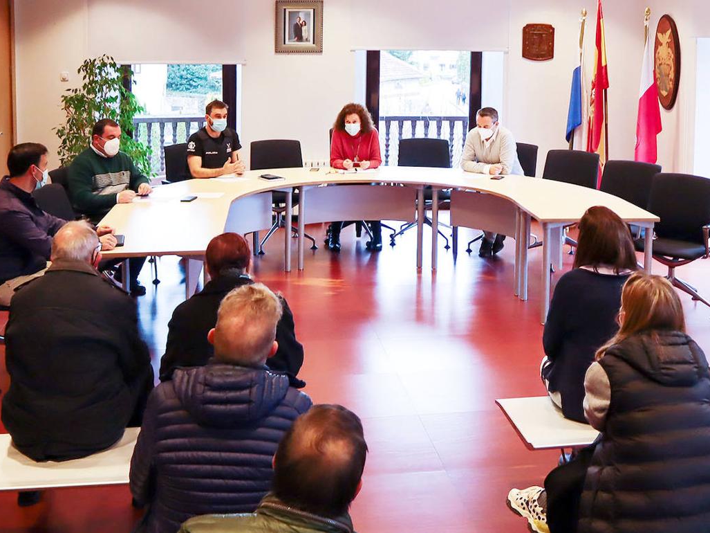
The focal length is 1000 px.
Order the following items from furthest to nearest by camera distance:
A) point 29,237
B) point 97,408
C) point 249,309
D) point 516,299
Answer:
point 516,299
point 29,237
point 97,408
point 249,309

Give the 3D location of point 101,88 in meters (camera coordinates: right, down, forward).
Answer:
(-2.37, -1.67, 9.38)

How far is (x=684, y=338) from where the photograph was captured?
2932 mm

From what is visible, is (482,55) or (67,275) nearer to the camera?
(67,275)

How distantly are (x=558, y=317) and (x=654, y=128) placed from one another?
237 inches

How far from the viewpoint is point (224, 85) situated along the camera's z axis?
10.7 meters

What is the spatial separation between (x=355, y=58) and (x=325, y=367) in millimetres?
5394

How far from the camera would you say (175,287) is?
24.5 ft

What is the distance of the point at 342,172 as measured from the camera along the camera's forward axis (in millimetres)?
8305

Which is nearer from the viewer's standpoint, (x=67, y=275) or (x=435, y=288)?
(x=67, y=275)

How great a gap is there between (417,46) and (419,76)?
0.85 metres

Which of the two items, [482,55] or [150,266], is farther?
[482,55]

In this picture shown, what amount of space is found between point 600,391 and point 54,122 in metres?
7.95

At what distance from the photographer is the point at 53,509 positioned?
3.88m

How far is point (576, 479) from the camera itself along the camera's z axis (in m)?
3.27

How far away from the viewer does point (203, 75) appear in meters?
10.6

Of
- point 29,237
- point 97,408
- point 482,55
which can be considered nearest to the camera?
point 97,408

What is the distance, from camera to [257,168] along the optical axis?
29.5ft

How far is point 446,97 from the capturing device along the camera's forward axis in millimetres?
11092

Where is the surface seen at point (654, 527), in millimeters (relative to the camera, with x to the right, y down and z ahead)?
(833, 724, 2782)

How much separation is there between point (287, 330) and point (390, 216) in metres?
4.77

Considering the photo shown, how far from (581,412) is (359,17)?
706cm

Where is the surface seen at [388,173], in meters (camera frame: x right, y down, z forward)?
(0.28, -0.77, 8.33)
